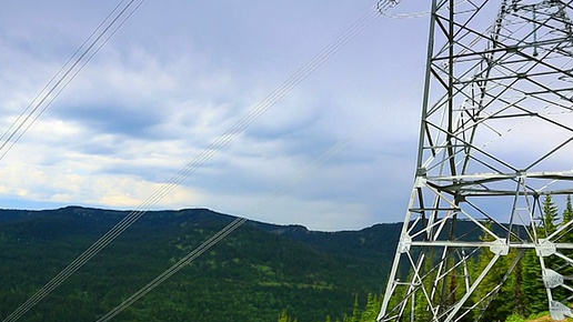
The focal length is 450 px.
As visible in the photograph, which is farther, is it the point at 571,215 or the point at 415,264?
the point at 571,215

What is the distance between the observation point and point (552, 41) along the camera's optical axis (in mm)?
10373

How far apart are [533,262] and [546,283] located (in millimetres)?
33137

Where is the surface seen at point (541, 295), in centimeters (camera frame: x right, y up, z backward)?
(1950, -1033, -3510)

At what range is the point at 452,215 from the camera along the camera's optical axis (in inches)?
394

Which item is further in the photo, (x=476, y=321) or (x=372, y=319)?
(x=372, y=319)

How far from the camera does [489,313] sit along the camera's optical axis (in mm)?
39310

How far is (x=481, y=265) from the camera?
4185cm

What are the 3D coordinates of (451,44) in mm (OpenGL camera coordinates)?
(3820, 2687, -10617)

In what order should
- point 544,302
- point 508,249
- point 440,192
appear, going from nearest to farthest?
point 508,249 < point 440,192 < point 544,302

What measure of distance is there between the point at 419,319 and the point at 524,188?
35.1 metres

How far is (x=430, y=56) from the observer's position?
10.3 meters

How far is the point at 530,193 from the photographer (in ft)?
31.9

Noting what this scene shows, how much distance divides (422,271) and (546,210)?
3920 centimetres

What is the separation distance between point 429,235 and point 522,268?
3350 centimetres

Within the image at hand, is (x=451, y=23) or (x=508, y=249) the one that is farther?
(x=451, y=23)

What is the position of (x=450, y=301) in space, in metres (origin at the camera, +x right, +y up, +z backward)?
(4.59, -3.94, -12.79)

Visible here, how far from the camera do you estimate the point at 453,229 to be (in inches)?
430

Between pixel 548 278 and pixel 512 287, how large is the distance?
33.8 metres

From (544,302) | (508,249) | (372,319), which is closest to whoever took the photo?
(508,249)

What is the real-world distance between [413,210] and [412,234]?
1.70 ft

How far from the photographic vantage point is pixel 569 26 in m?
10.7

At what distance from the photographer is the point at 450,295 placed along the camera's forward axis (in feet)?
35.9
